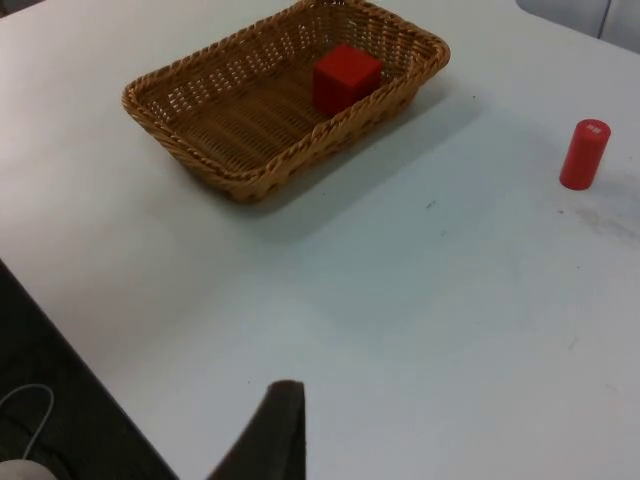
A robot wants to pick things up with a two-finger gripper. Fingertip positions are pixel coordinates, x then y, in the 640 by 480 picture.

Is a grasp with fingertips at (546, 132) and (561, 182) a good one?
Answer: No

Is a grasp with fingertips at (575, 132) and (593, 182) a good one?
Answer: Yes

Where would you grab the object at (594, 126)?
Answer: [[554, 149], [613, 163]]

